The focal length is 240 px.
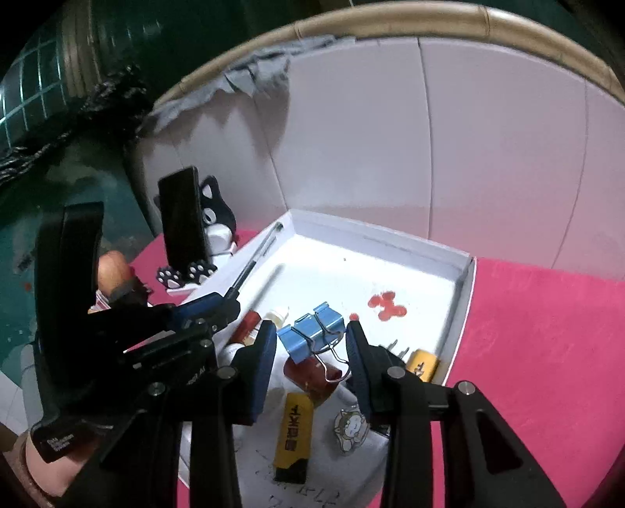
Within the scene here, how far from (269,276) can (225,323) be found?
0.142 meters

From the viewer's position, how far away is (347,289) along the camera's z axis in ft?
0.860

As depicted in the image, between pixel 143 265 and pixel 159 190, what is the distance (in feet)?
0.624

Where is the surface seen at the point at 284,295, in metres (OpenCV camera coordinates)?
(-0.030, 0.038, 0.275)

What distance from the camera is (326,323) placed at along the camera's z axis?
0.124 metres

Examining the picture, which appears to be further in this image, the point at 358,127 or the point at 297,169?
the point at 297,169

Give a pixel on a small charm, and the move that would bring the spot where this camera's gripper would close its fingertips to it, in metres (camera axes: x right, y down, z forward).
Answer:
(352, 430), offset (0.030, 0.086, 0.014)

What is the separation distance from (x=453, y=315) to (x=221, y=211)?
328 mm

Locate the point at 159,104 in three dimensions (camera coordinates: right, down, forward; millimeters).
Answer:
(-277, -292, 304)

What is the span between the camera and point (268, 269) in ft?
1.034

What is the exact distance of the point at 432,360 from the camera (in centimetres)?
16.7

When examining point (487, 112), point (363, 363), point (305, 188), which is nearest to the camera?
point (363, 363)

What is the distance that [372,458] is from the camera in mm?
131

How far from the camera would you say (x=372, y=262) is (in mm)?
285

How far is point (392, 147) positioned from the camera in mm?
221

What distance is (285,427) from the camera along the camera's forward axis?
0.153 meters

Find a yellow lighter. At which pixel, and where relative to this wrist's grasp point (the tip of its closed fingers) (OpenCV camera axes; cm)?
(293,438), offset (-1.4, 9.5, 1.6)

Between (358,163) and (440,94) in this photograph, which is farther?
(358,163)

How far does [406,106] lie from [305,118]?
11.3 cm

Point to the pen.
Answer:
(258,250)

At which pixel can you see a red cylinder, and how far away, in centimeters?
(313,375), 17.2 centimeters
